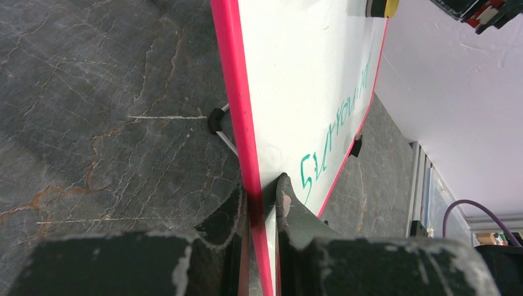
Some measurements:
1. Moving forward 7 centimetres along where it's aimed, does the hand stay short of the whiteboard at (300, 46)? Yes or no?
No
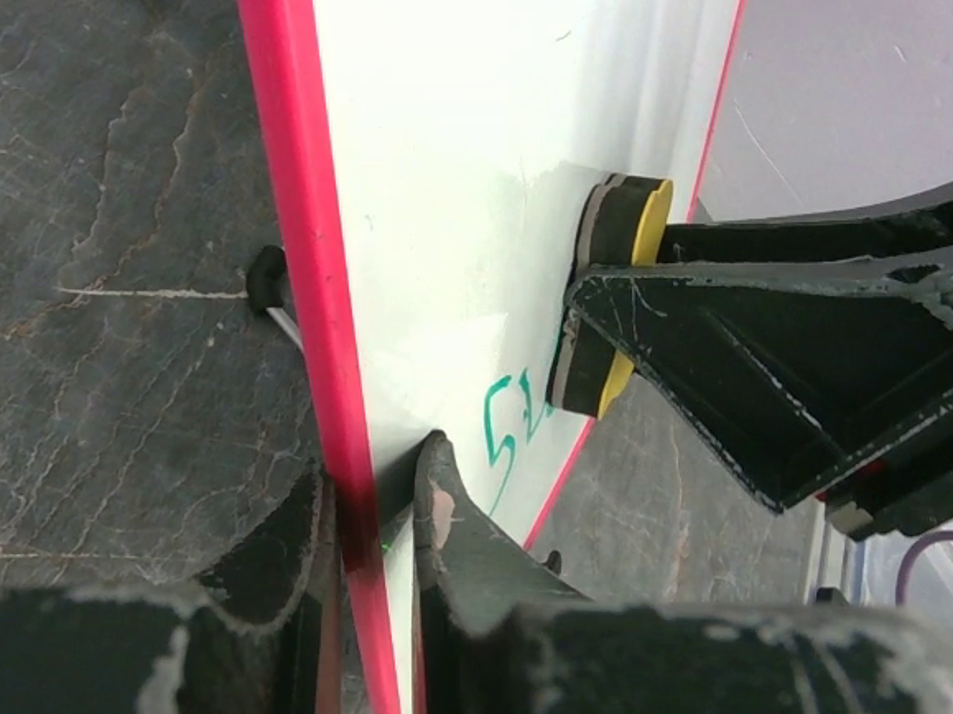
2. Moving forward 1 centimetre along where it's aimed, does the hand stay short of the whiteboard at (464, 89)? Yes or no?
Yes
